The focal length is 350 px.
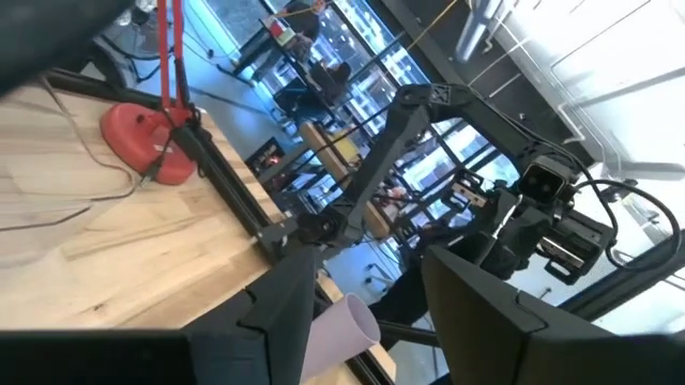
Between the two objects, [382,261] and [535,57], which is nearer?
[382,261]

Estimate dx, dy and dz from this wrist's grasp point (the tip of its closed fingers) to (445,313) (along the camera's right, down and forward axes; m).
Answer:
(0.016, 0.011, -0.021)

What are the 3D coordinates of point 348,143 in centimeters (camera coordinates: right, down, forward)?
(2.6, -37.5, 250.4)

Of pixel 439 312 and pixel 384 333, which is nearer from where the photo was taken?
pixel 439 312

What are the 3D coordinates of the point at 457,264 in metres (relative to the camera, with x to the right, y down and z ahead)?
(0.030, 0.018, 0.091)

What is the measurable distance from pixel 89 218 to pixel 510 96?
15.451 ft

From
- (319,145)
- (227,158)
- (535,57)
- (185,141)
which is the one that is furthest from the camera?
(535,57)

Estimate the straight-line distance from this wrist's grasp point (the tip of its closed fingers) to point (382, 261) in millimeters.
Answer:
3749

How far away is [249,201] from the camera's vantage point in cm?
69.2

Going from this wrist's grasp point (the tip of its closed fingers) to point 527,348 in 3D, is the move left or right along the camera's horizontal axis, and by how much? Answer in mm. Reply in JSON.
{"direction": "right", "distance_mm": 21}

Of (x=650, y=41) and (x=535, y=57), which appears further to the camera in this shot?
(x=535, y=57)

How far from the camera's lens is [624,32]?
3.064m

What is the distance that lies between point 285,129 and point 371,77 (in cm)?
129.1

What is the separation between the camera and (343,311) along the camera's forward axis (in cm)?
45.7

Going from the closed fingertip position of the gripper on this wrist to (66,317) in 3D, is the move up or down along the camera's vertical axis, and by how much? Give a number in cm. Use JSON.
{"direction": "down", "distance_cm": 8.6}

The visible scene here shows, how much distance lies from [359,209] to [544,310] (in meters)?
0.562

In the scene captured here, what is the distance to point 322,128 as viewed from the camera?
7.201 feet

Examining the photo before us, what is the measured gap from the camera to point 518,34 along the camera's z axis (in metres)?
4.054

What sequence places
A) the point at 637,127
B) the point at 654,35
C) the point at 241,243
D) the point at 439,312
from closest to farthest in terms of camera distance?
the point at 439,312 → the point at 241,243 → the point at 654,35 → the point at 637,127

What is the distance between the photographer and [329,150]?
2.009m

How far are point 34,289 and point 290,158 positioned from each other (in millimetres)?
1744

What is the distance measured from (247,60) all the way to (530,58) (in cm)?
348.7

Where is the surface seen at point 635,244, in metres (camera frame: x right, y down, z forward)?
(3.284, 0.549, 3.875)

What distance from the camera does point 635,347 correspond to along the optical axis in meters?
0.040

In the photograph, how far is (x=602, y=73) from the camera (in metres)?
3.523

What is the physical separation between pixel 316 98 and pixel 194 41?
62.69 inches

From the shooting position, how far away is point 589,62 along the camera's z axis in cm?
356.9
